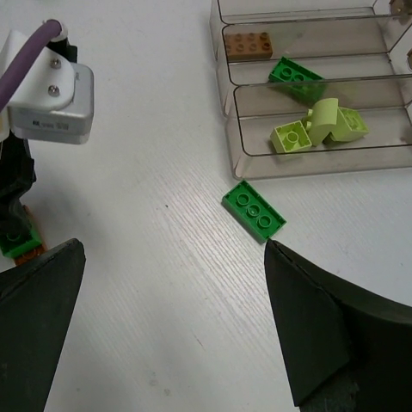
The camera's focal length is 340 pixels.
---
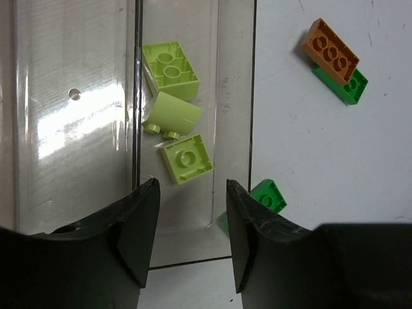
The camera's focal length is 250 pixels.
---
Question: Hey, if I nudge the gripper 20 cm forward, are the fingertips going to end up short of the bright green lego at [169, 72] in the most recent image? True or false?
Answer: False.

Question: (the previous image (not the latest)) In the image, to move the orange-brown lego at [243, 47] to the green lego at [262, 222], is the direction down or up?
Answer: down

